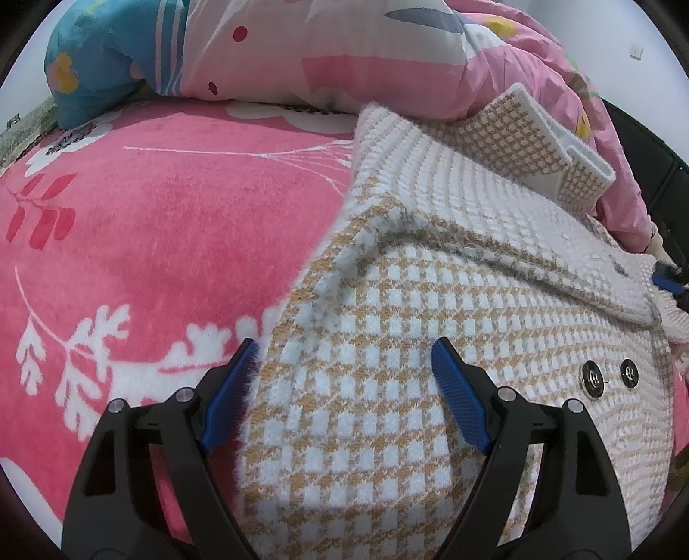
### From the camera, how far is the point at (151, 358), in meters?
0.087

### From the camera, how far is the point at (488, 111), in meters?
0.224

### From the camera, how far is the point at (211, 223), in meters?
0.139

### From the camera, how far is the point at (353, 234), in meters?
0.115

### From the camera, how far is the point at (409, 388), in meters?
0.096

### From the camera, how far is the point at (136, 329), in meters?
0.093

